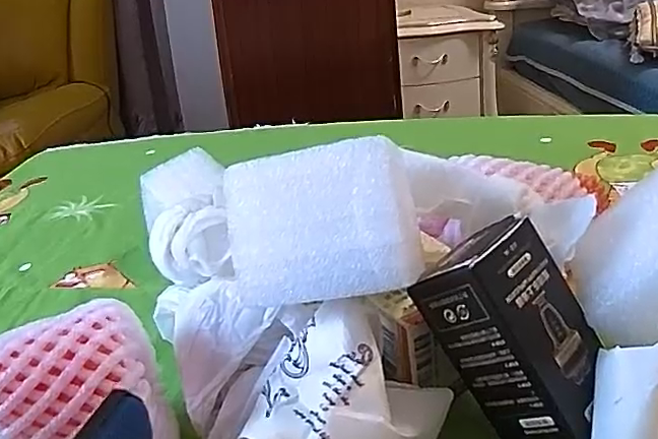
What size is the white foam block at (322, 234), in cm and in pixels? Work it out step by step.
Physical size: about 5.2 cm
Endpoints: (308, 149), (334, 299)
Size in the image = sqrt((334 - 308)^2 + (299 - 149)^2) = 152 px
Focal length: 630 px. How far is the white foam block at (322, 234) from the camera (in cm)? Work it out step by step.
Distance from the camera = focal length * physical size / size in the image = 630 * 5.2 / 152 = 21.6 cm
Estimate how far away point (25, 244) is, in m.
0.448
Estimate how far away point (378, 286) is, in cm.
20.6
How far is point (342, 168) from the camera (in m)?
0.209
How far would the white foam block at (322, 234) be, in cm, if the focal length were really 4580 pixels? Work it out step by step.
Distance from the camera = focal length * physical size / size in the image = 4580 * 5.2 / 152 = 156.7 cm
